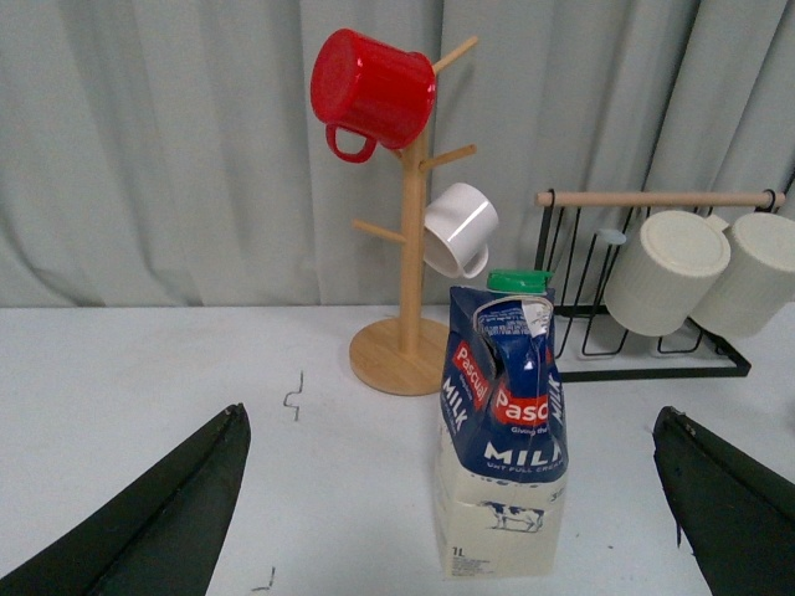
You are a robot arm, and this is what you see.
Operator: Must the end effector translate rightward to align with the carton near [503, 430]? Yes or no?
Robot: Yes.
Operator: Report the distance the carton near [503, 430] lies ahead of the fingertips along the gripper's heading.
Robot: 9.8 cm.
